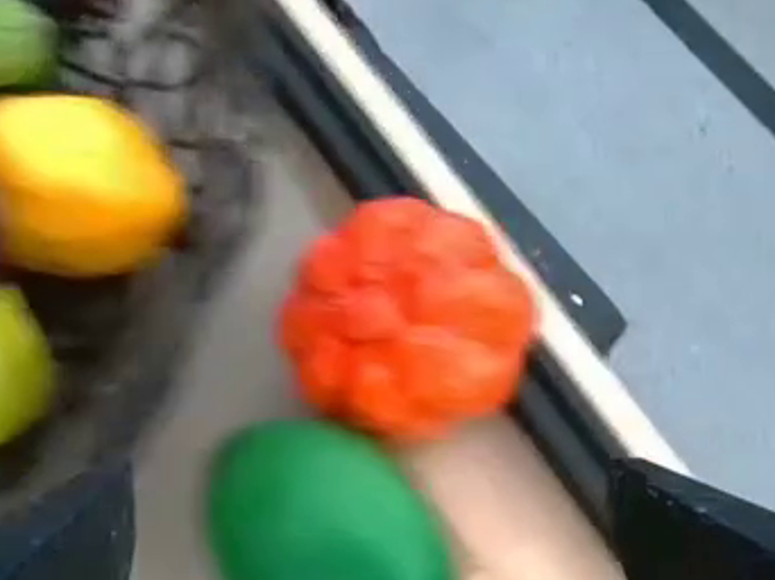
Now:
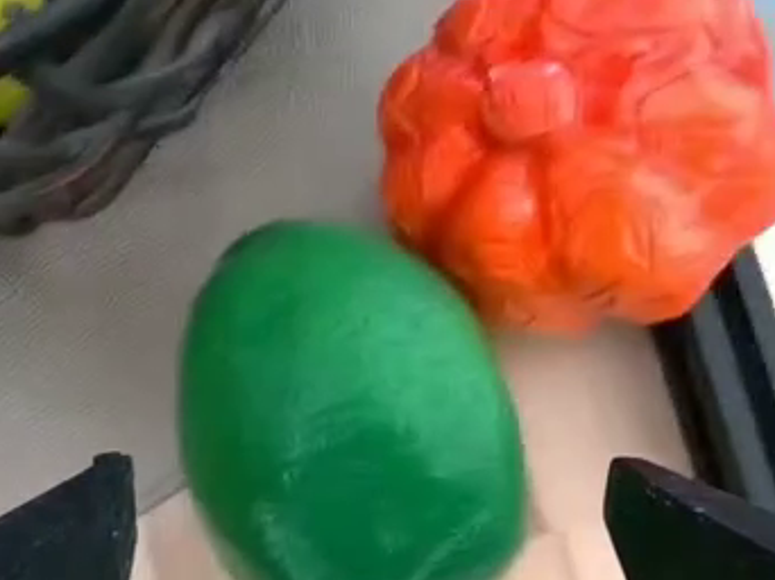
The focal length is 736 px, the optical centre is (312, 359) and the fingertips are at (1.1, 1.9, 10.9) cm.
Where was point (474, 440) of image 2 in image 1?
[407, 532]
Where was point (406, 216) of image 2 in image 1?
[317, 397]
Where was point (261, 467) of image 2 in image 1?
out of view
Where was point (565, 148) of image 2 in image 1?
[396, 335]
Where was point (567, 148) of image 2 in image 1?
[397, 335]
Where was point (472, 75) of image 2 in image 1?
[328, 305]
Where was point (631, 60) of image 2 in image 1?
[417, 274]
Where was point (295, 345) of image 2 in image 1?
[281, 510]
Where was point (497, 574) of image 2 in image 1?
out of view
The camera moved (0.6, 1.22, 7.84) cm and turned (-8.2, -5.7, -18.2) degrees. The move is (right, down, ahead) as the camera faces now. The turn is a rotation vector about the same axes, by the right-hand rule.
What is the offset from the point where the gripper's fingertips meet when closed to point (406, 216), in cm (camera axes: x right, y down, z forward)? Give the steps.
Match in image 1: (317, 397)
Lens distortion: small
Without the rotation = (317, 397) rotated by (8.2, 5.7, 18.2) degrees = (394, 304)
Parallax in y = 304 − 216 = 88 px
Pixels from centre = 304 − 359 = -55 px
Depth = (focal length × move down − pixels from centre × move ahead) / parallax = (736 × 1.22 − (-55) × 7.84) / 88 = (897.92 − (-431.2)) / 88 = 1329.12 / 88 = 15.1 cm
Right of the camera = (x − centre x) × depth / focal length = (406 − 312) × 15.1 / 736 = 1.9 cm
Down from the camera = (y − centre y) × depth / focal length = (216 − 359) × 15.1 / 736 = -2.9 cm
Offset = (right, down, depth) − fingertips = (1.9, -2.9, 15.1) − (1.1, 1.9, 10.9) = (0.8, -4.8, 4.2) cm
Is that point where the fingertips would close? no
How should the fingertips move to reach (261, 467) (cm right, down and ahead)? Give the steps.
Match in image 1: out of view, so can't triangulate
Estimated depth ≈ 11.6 cm
Right of the camera = (x − centre x) × depth / focal length = (261 − 312) × 11.6 / 736 = -0.8 cm
Down from the camera = (y − centre y) × depth / focal length = (467 − 359) × 11.6 / 736 = 1.7 cm
Offset = (right, down, depth) − fingertips = (-0.8, 1.7, 11.6) − (1.1, 1.9, 10.9) = (-1.9, -0.2, 0.7) cm
Is that point where the fingertips would close? maybe
